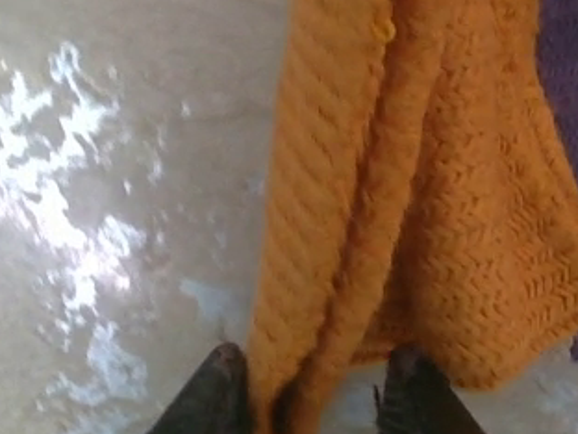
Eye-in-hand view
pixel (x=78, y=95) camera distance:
10.5 centimetres
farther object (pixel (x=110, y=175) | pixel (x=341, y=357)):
pixel (x=110, y=175)
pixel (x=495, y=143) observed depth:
8.5 centimetres
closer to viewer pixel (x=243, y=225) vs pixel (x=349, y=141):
pixel (x=349, y=141)
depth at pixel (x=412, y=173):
7.8 centimetres
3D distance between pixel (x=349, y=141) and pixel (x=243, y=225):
3.5 centimetres
